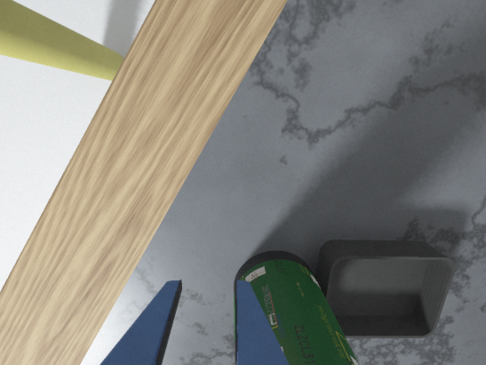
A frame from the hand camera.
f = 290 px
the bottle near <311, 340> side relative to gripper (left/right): Right
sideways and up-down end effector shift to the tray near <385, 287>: 14 cm to the right, 8 cm down
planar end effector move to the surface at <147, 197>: 5 cm to the left, 0 cm up
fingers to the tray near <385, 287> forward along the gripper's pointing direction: 11 cm
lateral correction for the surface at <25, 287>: 16 cm to the left
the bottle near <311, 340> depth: 14 cm
